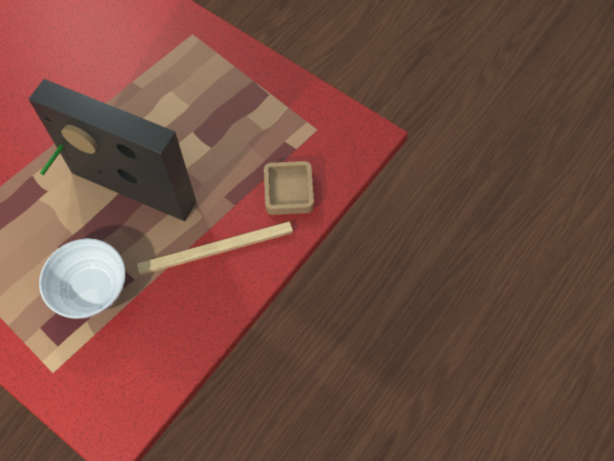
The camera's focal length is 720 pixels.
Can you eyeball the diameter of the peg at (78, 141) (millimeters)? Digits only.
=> 55
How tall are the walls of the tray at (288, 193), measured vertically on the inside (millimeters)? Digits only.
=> 14
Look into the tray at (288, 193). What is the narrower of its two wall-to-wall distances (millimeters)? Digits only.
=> 64
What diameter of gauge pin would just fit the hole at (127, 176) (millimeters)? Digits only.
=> 36
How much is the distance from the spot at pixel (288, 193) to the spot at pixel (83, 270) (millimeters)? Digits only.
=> 349
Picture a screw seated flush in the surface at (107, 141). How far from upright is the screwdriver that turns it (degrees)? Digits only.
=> 90
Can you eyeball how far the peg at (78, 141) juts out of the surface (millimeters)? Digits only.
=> 8
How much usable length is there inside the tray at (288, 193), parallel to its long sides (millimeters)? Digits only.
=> 72
